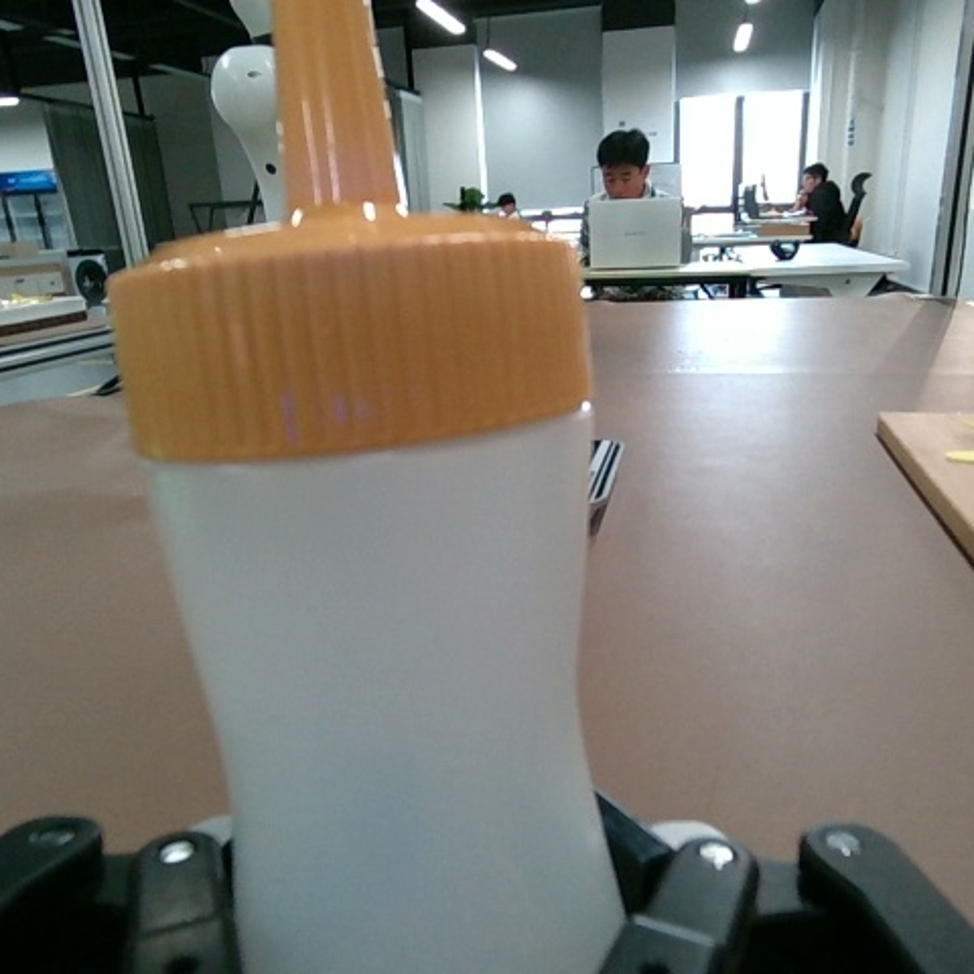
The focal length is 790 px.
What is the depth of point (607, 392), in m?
0.847
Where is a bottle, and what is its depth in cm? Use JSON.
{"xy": [356, 374], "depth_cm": 8.0}
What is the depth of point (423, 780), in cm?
9.1
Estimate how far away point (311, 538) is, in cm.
8.3
